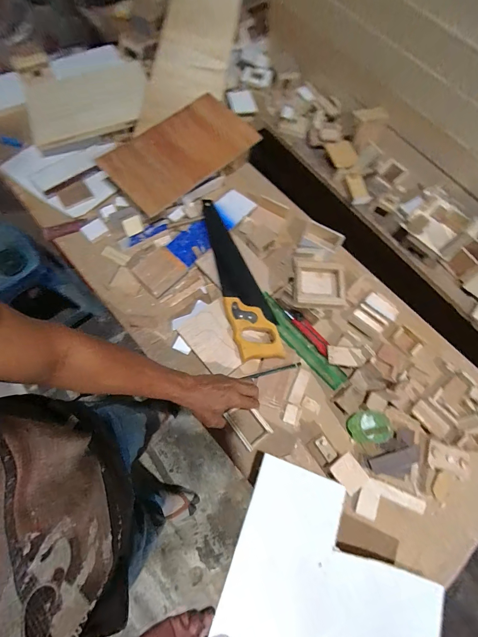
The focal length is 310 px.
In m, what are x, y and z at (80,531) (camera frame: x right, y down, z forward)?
(-0.165, 0.223, 0.325)

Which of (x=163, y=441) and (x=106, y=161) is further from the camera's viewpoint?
(x=163, y=441)

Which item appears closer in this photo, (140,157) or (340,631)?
(340,631)

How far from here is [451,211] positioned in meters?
0.711

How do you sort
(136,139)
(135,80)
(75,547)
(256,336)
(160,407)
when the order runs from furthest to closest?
(160,407)
(135,80)
(136,139)
(256,336)
(75,547)

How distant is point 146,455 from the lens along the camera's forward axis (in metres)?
1.277

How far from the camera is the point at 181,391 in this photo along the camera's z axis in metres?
0.509

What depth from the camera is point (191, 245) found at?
73.4 cm

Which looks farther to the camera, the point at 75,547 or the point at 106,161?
the point at 106,161

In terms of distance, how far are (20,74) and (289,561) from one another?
3.908 feet

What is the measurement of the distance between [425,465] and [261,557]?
369mm

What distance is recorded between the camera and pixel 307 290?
63.2 cm

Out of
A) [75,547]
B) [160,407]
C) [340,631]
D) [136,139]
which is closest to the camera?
[75,547]

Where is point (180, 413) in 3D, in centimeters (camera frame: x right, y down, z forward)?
(-25.0, 40.0, 131.8)

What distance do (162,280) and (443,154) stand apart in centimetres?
76.5

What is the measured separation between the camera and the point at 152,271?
671 mm

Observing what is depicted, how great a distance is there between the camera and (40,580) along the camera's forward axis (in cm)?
26.9

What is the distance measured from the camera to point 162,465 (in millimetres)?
1271

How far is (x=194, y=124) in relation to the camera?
0.769 m

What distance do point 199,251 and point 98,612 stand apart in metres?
0.644

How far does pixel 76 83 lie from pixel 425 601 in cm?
128.2

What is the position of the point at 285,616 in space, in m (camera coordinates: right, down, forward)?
(0.066, 0.418, 0.437)

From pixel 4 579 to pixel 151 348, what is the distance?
0.443 metres
